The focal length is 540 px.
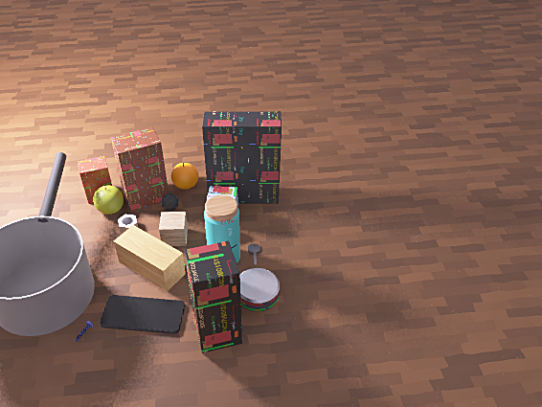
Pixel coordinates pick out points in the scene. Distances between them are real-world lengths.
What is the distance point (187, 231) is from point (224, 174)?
147mm

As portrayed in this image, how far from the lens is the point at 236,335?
3.056 feet

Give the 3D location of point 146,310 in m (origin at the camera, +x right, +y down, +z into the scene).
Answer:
(-0.233, 0.201, 0.992)

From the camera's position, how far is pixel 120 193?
46.23 inches

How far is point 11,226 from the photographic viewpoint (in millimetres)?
1008

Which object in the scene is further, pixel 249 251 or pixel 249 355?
pixel 249 251

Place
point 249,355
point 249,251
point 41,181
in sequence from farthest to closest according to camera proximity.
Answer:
point 41,181 → point 249,251 → point 249,355

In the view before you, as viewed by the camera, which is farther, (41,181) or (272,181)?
(41,181)

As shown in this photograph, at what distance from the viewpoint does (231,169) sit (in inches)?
45.62

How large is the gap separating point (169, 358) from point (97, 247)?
0.321m

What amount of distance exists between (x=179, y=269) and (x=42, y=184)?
1.519 ft

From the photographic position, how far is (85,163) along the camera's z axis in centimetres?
117.7

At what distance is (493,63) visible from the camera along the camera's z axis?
1716 millimetres

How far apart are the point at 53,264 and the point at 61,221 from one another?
4.59 inches

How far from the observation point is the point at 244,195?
1210 millimetres

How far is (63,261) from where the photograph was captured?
1.080 m

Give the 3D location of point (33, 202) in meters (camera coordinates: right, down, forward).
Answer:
(-0.550, -0.002, 1.215)
